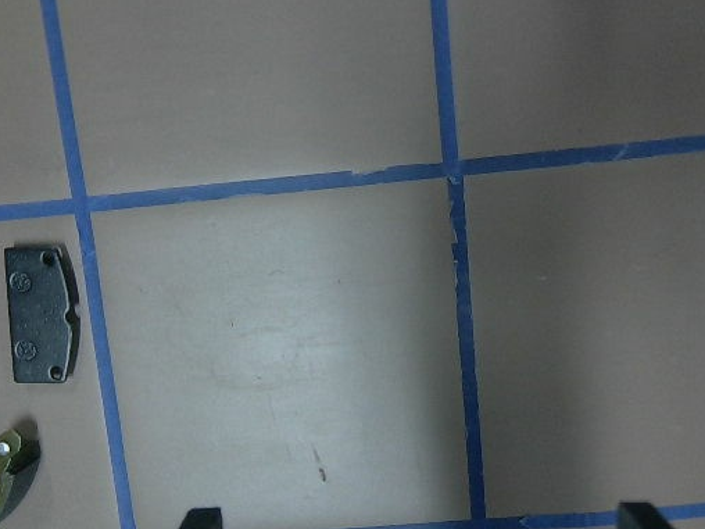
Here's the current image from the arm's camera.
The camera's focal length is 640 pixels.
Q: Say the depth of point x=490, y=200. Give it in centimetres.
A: The camera is 40.5 cm from point x=490, y=200.
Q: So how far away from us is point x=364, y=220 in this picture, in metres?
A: Point x=364, y=220 sits about 0.411 m away.
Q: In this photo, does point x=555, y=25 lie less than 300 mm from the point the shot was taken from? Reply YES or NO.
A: NO.
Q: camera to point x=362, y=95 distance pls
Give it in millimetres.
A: I'd estimate 403 mm.
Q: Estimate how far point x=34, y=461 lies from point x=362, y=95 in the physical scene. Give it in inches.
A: Just about 12.9 in.
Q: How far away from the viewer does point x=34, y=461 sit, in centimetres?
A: 43.5 cm or so.
